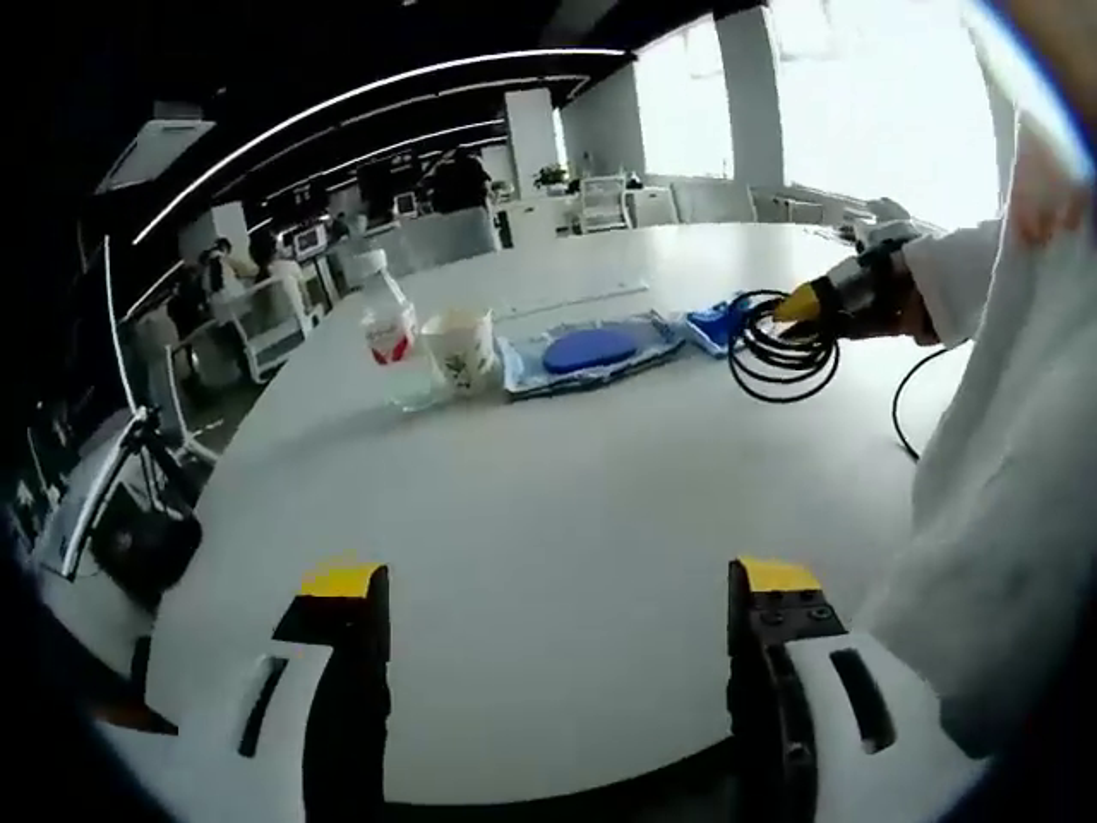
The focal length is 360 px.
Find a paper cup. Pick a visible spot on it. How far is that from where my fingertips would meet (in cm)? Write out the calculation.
Where the fingertips would meet: at (551, 547), depth ≈ 12.4 cm
Paper cup: at (458, 338), depth ≈ 33.9 cm
Forward = object depth − fingertip depth = 33.9 − 12.4 = 21.5 cm
Right of the fingertips ≈ -9.5 cm
Down from the fingertips ≈ -11.7 cm
Distance = √(forward² + right² + down²) = √(21.5² + (-9.5)² + (-11.7)²) = 26.3 cm
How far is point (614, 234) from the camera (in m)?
1.04
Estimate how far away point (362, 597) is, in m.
0.08
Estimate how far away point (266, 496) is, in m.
0.29
